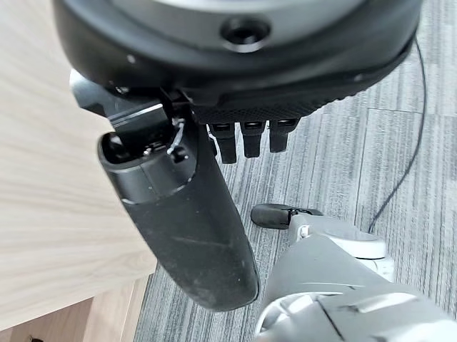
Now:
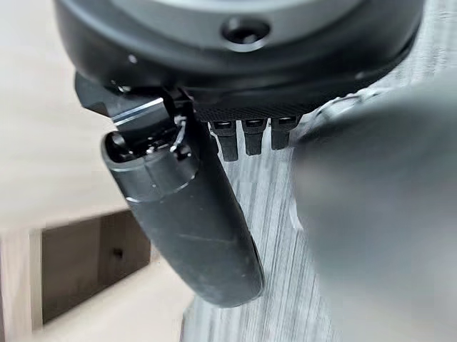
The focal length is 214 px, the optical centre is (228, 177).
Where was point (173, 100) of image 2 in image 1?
on the gripper
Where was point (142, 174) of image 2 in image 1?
moved
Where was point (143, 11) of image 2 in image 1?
on the gripper
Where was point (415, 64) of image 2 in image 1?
[368, 166]
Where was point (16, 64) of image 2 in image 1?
out of view
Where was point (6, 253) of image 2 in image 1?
out of view
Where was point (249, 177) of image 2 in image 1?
hidden
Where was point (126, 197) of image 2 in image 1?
on the gripper
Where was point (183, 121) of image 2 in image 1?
on the gripper
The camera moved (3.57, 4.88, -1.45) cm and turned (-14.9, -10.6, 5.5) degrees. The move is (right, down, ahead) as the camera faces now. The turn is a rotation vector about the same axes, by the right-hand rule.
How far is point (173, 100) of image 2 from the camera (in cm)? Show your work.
In image 1: it moves with the camera, so can't triangulate
Estimated depth ~ 6.0 cm
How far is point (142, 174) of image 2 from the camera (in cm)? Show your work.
In image 1: it moved, so can't triangulate
Estimated depth ~ 6.2 cm
